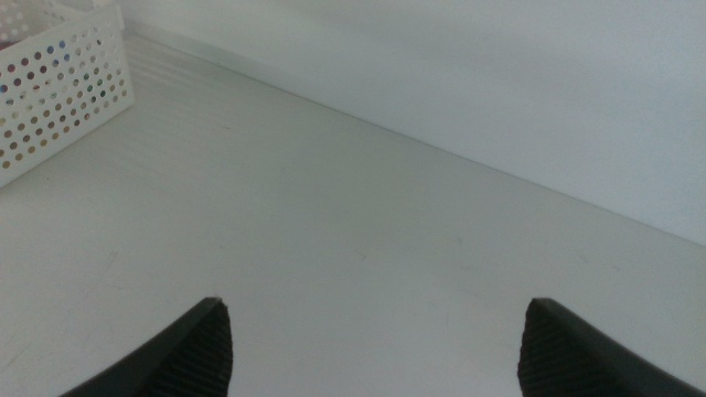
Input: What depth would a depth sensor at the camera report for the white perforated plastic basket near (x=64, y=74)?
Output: 21.9 in
